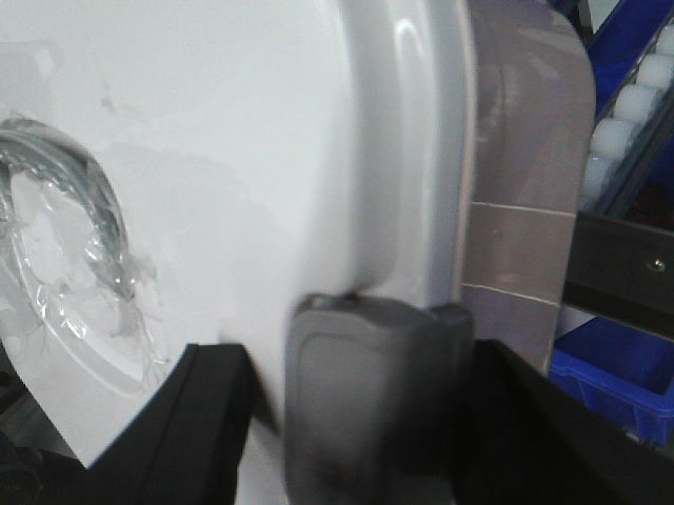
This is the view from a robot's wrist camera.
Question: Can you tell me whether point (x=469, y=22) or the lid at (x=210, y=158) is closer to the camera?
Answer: point (x=469, y=22)

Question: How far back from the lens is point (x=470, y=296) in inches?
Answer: 3.9 in

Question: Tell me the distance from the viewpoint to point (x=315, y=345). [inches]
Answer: 3.4 in

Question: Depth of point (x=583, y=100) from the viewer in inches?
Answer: 4.2 in

